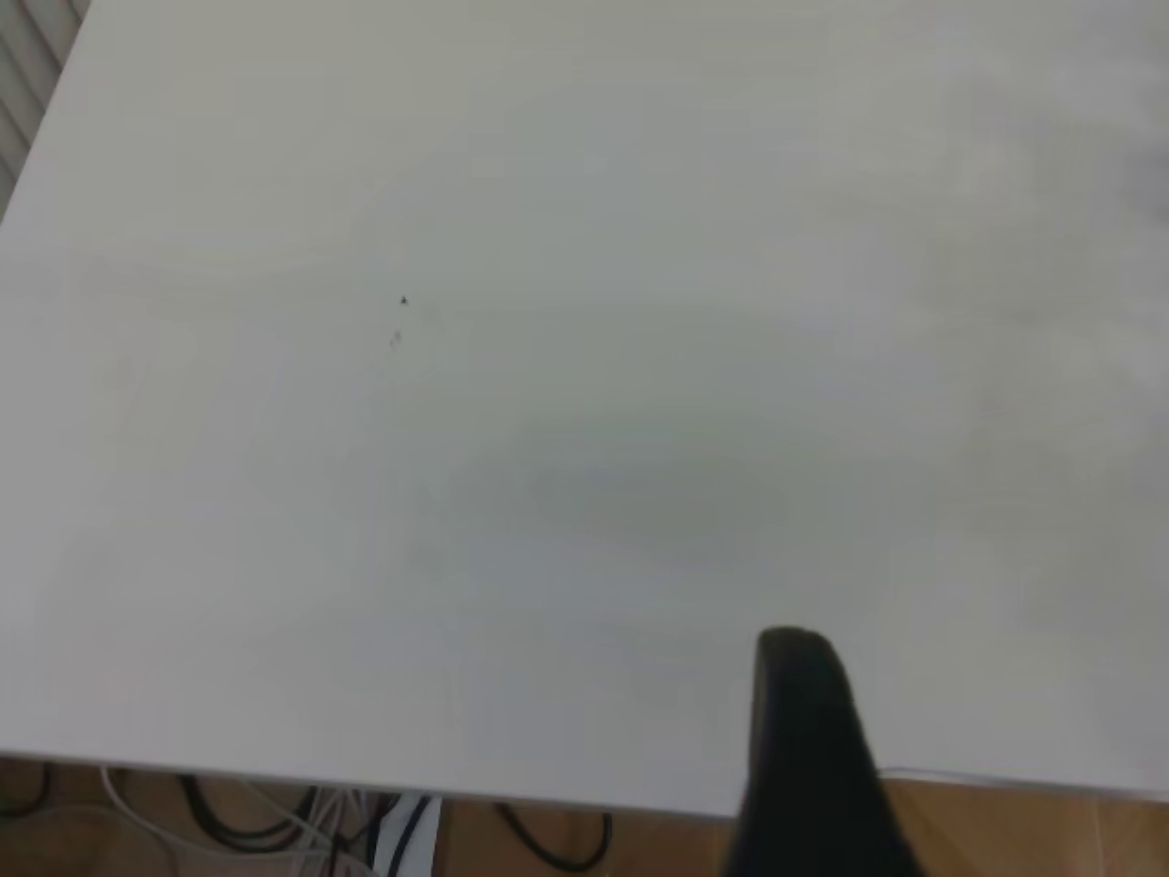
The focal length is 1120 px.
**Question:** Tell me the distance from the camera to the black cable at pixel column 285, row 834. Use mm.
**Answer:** 1486mm

